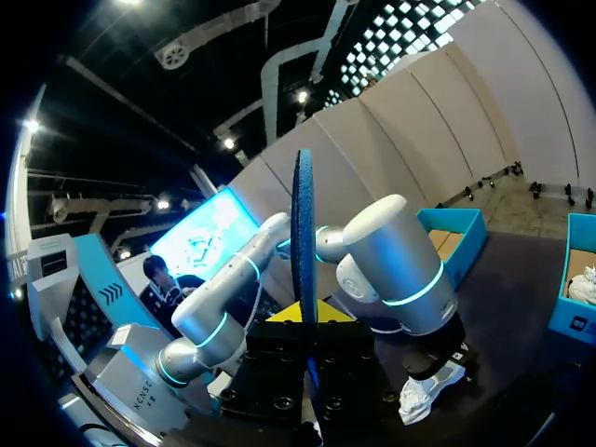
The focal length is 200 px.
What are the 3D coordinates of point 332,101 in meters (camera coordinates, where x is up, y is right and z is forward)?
(3.451, 0.579, 4.495)

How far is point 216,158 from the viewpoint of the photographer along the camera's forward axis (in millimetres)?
4995

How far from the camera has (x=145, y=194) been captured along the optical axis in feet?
12.820

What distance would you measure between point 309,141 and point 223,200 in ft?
3.470

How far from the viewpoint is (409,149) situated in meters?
2.094

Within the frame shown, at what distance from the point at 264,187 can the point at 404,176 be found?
1676mm

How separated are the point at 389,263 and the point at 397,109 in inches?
97.66

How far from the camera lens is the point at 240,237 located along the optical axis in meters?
1.869

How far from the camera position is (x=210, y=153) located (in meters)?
4.848

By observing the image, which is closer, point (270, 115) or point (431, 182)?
point (431, 182)

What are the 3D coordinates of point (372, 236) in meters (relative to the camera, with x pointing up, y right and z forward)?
(-0.007, 0.064, 0.199)

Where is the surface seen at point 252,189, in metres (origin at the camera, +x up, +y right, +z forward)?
(0.431, -0.635, 2.030)

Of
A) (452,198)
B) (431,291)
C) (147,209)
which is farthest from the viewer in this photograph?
(147,209)

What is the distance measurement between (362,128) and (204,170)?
4776mm

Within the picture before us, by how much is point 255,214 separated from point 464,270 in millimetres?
1964

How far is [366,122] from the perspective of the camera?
2010 millimetres

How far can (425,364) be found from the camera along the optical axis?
20.5 cm

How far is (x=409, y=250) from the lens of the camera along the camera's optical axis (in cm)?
19.2

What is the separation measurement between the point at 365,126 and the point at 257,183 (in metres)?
1.401

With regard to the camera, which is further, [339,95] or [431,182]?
[339,95]

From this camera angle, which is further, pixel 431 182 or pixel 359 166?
pixel 431 182

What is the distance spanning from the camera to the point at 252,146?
17.215ft

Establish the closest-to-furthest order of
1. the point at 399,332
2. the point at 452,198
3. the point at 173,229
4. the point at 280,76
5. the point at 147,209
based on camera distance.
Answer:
1. the point at 399,332
2. the point at 173,229
3. the point at 452,198
4. the point at 280,76
5. the point at 147,209
